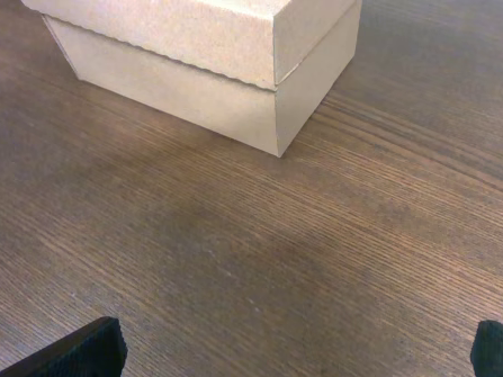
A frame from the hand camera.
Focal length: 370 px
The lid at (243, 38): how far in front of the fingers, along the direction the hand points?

5.0 in.

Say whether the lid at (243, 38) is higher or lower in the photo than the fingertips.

Higher.

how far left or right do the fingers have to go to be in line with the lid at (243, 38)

Left by 1.1 in.

